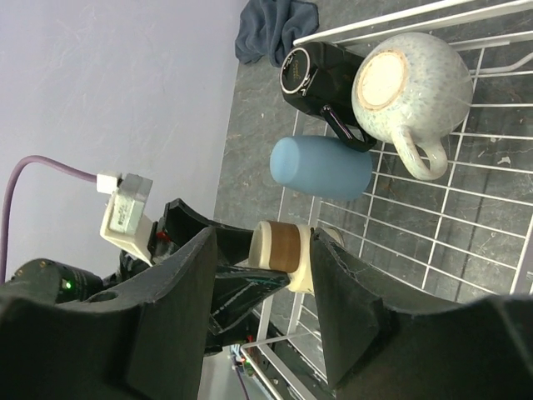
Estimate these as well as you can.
(1) Depth to the black mug at [319, 70], please. Give it in centimetres.
Solution: 31.7
(2) What's your best estimate of how long the blue tumbler at [315, 166] is? Give it in centimetres.
Solution: 12.1
(3) How wide does the hand have to open to take the blue tumbler at [315, 166]? Give it in centimetres.
Solution: 6.6
(4) Where along the depth axis is the blue tumbler at [315, 166], counting from the camera? Give it in centimetres.
Solution: 34.3
